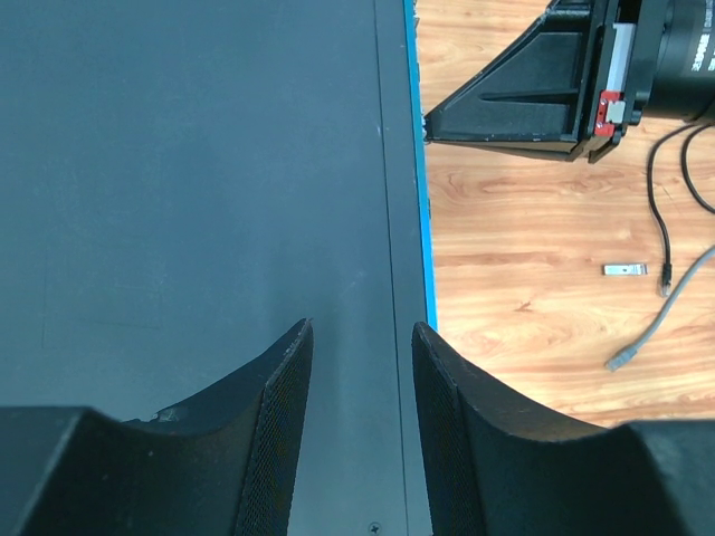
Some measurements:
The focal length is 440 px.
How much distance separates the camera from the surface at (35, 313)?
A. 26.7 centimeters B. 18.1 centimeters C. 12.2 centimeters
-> B
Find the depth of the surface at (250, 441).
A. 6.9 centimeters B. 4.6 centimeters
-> A
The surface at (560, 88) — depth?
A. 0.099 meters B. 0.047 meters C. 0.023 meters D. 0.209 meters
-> D
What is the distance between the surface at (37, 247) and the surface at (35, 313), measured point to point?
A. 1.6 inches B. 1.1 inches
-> B
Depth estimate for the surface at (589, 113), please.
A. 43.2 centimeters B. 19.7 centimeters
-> B
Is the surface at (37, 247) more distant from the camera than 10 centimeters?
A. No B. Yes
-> B
